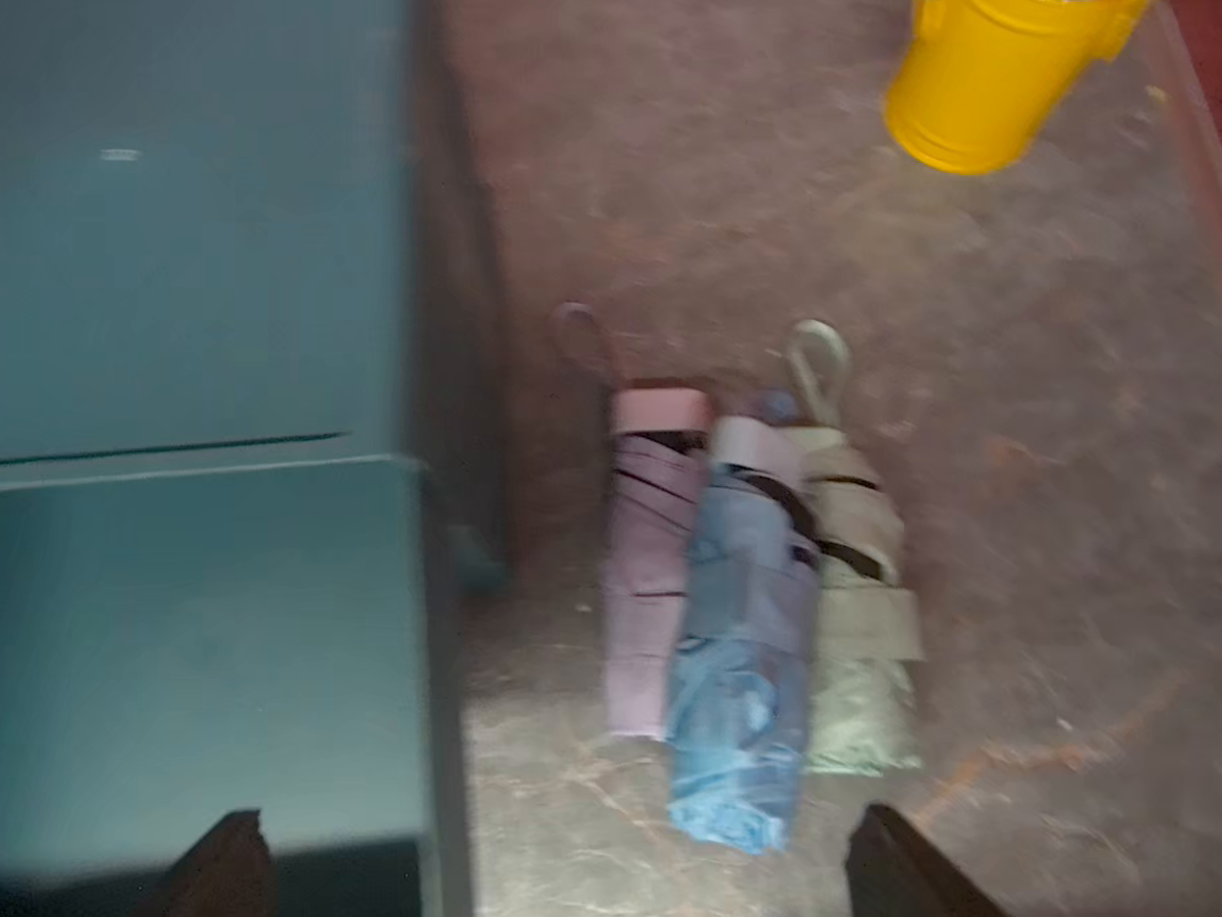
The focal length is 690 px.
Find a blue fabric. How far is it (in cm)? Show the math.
Position in the image: (740, 689)
Opposite edges: (677, 655), (807, 665)
Span in the image = sqrt((807 - 677)^2 + (665 - 655)^2) = 130 px
True span: about 5.5 cm
Distance = focal length * true span / span in the image = 690 * 5.5 / 130 = 29.2 cm
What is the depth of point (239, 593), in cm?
24.3
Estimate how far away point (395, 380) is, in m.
0.19
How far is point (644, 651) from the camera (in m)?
0.34
